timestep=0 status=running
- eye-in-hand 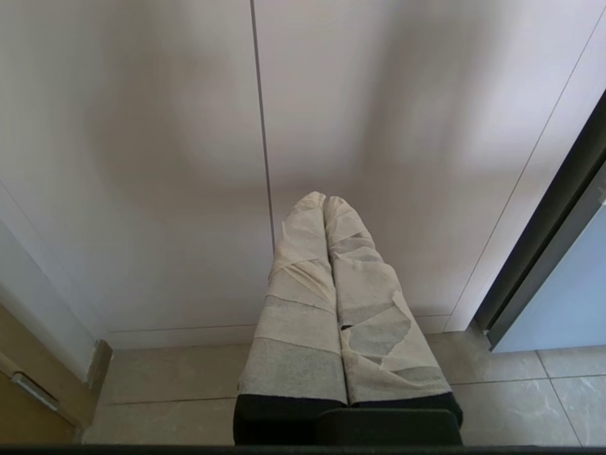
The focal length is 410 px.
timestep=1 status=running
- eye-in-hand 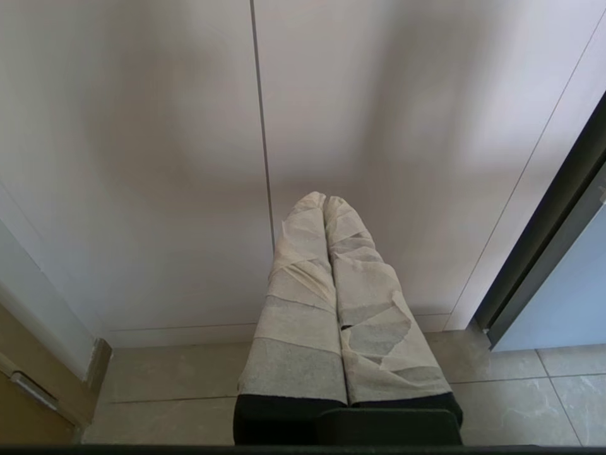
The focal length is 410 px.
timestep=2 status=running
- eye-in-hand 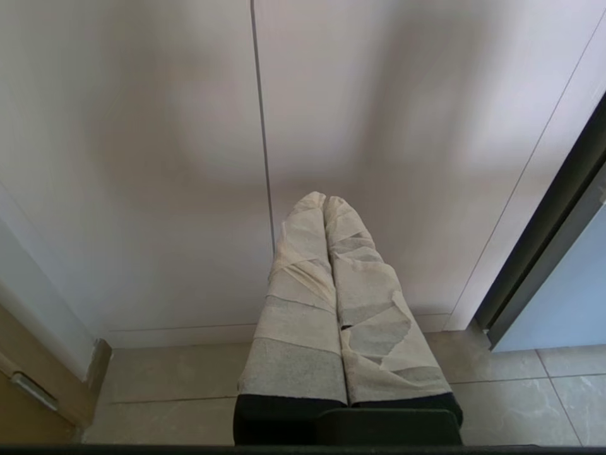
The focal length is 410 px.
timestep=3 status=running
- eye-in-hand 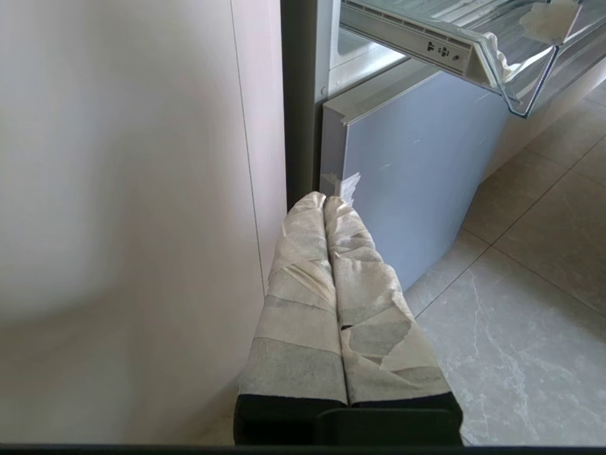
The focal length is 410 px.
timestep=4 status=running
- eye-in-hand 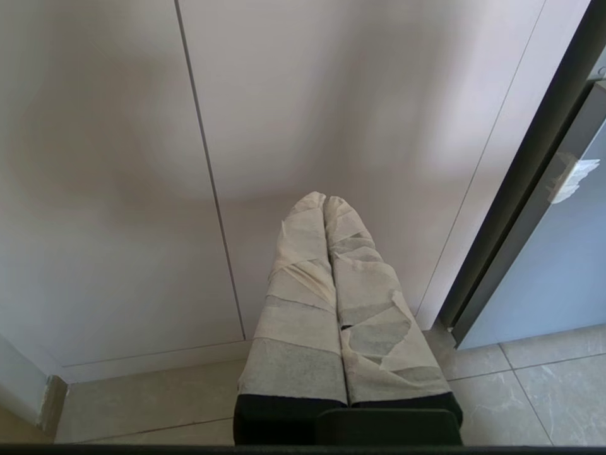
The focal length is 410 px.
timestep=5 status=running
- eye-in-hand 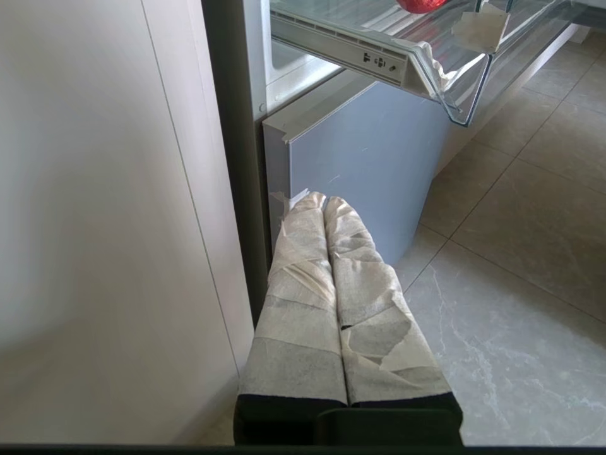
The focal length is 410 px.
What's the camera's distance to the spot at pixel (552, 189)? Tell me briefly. Roughly 159.5cm.
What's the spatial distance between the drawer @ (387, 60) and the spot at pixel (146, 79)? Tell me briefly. Around 25.2cm, point to point.
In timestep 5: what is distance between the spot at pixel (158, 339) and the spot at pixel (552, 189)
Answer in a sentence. I'd say 153.4cm.
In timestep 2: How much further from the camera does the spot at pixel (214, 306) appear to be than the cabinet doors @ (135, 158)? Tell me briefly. 34.2cm.
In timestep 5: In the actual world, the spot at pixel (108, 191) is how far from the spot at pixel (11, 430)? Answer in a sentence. It's about 33.0cm.
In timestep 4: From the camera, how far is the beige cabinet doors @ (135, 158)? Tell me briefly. Roughly 57.9cm.
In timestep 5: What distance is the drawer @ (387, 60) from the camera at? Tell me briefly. Around 45.3cm.
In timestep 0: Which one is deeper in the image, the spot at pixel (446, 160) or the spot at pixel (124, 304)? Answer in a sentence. The spot at pixel (124, 304) lies farther out.
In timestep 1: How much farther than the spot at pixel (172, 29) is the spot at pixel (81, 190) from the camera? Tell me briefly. Roughly 17.1cm farther from the camera.
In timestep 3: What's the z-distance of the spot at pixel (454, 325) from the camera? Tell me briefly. Depth: 121.4cm.
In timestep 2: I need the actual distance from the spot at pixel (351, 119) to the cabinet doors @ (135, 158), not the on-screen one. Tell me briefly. About 34.4cm.
